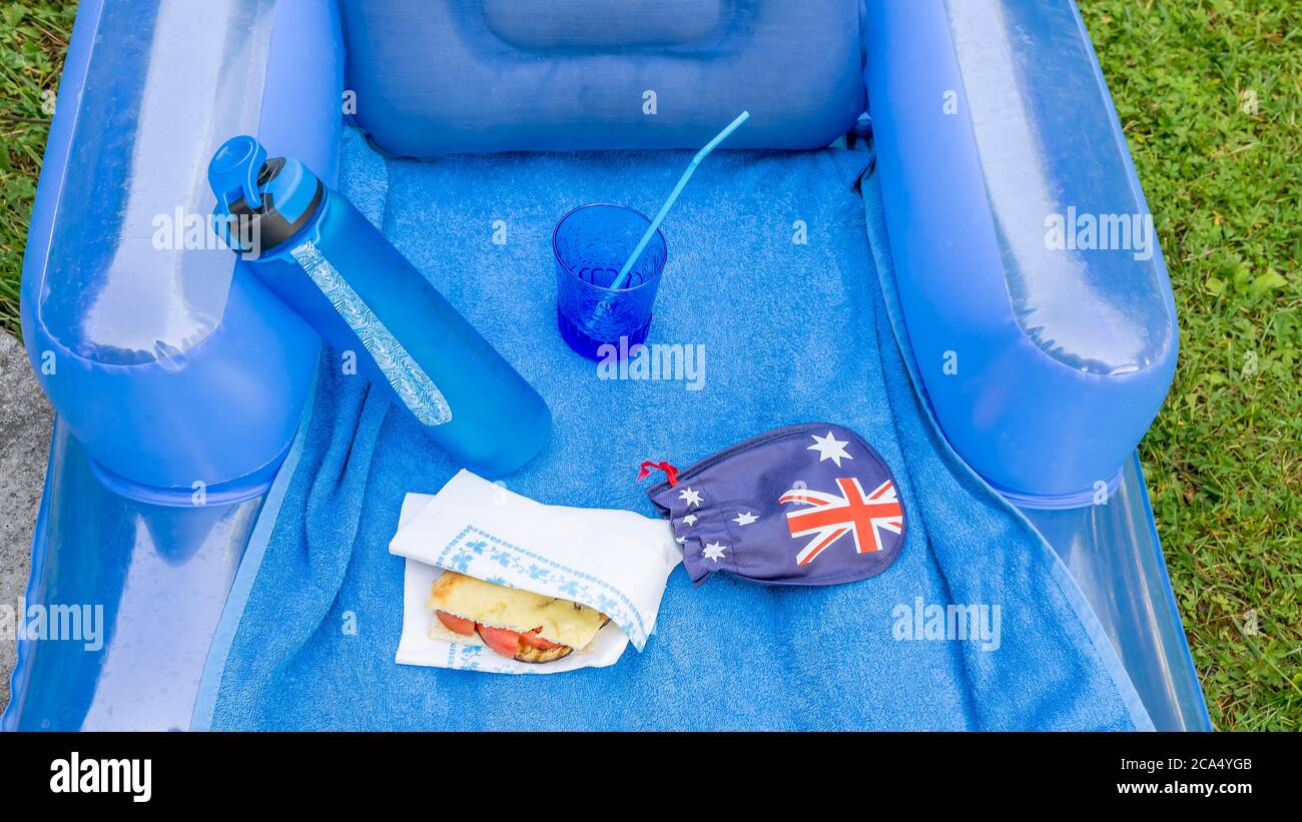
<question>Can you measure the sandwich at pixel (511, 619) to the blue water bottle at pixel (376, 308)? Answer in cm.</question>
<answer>21.4</answer>
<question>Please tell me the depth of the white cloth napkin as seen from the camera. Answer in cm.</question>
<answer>97.2</answer>
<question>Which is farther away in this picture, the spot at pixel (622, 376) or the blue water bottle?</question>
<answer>spot at pixel (622, 376)</answer>
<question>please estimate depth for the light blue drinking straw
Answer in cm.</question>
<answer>100.2</answer>
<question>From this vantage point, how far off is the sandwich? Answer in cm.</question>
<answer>95.9</answer>
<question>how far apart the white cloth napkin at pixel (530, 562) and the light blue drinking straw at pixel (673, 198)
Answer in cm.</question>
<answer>25.9</answer>
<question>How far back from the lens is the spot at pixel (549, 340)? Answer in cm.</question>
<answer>110.2</answer>
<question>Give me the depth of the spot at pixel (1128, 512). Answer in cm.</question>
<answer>101.7</answer>
